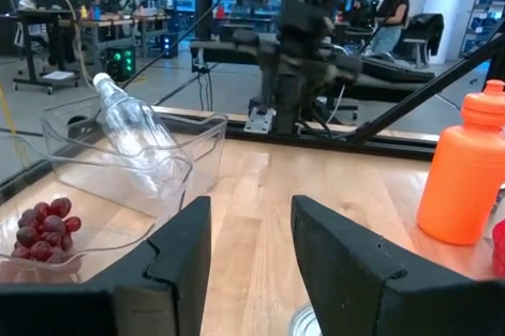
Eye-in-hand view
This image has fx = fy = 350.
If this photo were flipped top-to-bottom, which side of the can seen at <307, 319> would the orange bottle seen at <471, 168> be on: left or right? Right.
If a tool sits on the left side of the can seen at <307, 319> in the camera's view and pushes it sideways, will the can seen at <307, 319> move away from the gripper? Yes.
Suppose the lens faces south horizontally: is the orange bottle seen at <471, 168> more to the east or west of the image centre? West.
